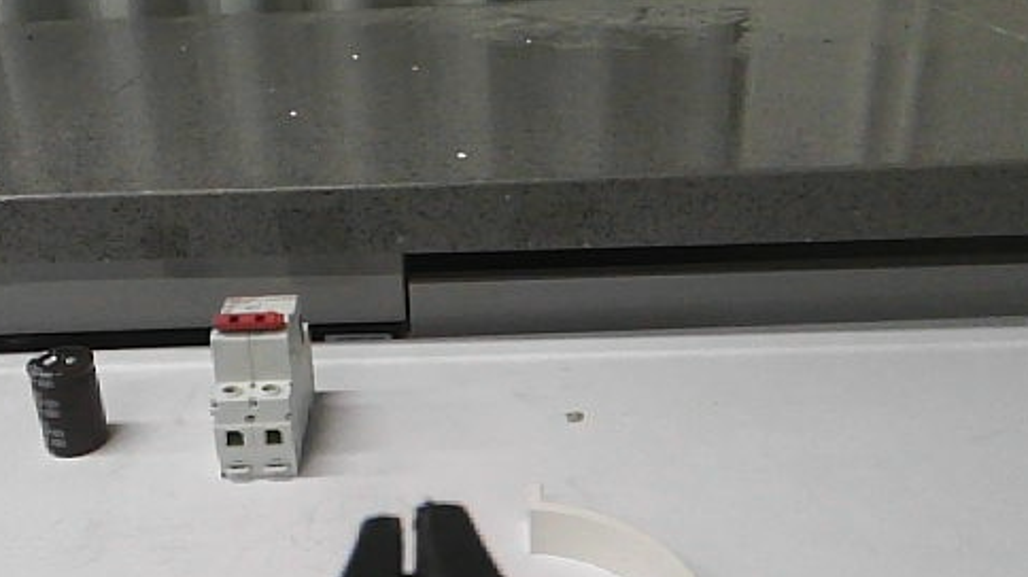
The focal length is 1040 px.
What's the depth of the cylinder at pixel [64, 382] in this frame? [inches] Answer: 19.1 in
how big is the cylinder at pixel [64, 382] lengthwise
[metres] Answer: 0.053 m
